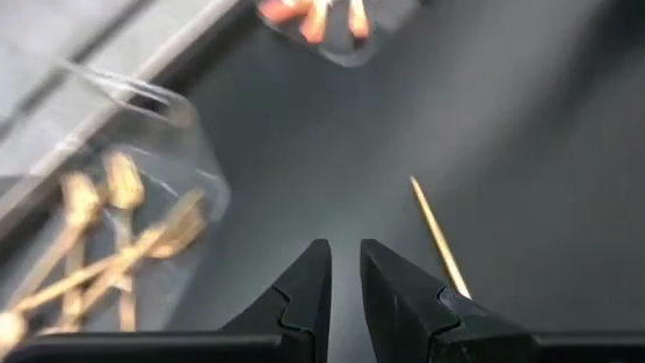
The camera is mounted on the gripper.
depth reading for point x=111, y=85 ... 394 millimetres
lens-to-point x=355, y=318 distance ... 289 millimetres
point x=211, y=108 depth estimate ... 392 millimetres
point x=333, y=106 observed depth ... 379 millimetres
